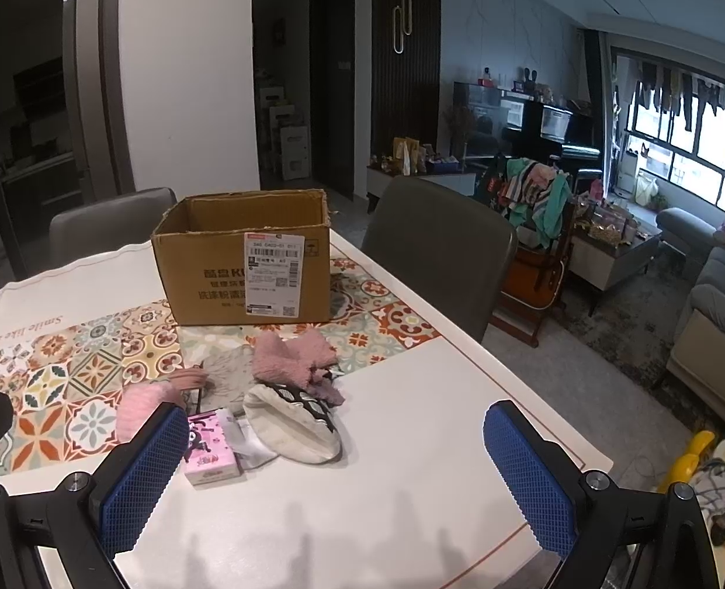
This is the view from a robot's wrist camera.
1. From where this photo was taken, how far away is pixel x=37, y=259?
2.14 m.
2. How far away does pixel x=221, y=48 sit from the point where this was shot?
1.18 m.
3. Give me the depth of pixel x=623, y=391.
1.29 m.
4. Figure out the depth difference between pixel x=544, y=387 and the closer pixel x=164, y=579
1.16 m.
5. Judging from the image, how far is pixel x=37, y=259 from pixel x=623, y=391?
4.14 m.
6. camera to pixel x=316, y=534 distance pls
0.25 m.
7. How far is pixel x=334, y=173 from me, looking through this camera?
3.32 m.
